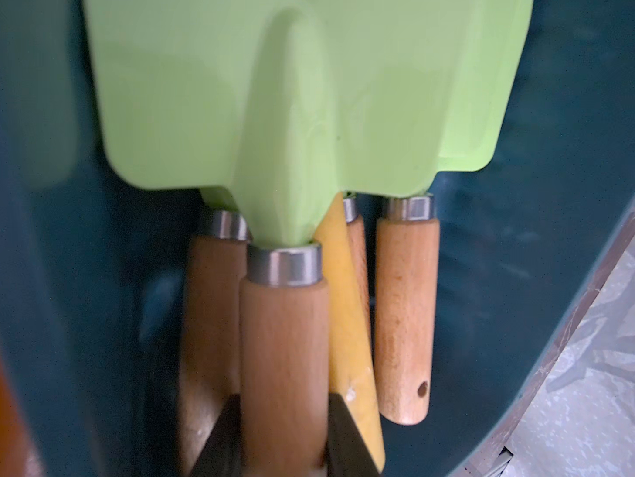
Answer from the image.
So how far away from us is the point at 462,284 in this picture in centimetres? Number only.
15.7
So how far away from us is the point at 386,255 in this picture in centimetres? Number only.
11.7
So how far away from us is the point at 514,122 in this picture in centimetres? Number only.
13.4
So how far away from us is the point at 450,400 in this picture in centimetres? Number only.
15.6
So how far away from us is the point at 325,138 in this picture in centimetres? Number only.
6.5
